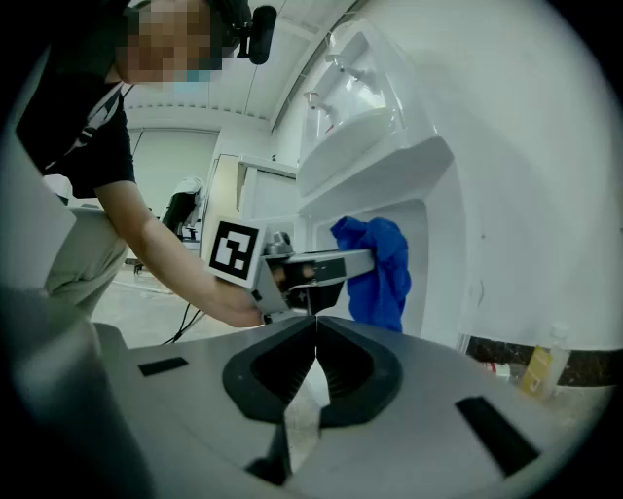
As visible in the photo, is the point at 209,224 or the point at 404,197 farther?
the point at 209,224

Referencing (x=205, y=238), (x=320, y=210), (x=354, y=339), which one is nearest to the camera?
(x=354, y=339)

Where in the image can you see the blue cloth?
(381, 269)

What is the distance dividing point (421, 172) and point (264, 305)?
0.21 metres

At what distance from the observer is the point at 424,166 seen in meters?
0.10

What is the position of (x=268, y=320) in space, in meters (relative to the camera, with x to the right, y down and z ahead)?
(-0.049, 0.082, 0.149)

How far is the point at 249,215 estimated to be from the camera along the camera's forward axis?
2.379 ft

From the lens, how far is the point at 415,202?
13.6 cm

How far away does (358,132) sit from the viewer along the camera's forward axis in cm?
12.7

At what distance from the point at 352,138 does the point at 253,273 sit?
0.568ft

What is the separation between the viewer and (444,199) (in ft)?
0.34

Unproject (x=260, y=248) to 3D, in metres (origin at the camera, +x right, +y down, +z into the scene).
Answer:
(-0.050, 0.002, 0.136)

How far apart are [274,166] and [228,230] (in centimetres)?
77.1

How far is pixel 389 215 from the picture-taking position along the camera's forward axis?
0.590 ft

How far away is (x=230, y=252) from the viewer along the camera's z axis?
0.14 m

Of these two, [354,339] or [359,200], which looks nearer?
[354,339]

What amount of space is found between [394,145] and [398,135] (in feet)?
0.03

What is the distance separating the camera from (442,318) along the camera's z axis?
0.10 metres
